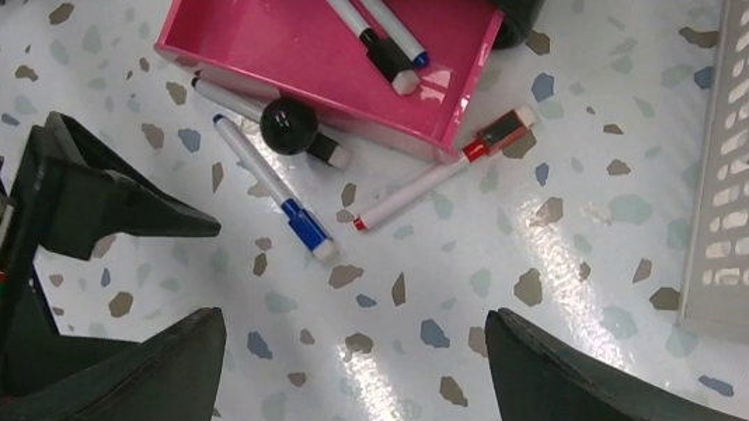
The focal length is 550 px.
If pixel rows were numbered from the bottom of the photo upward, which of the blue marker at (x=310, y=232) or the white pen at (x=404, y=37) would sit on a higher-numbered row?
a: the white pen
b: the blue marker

a

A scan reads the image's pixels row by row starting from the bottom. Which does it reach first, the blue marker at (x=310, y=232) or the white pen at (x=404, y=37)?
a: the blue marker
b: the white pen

a

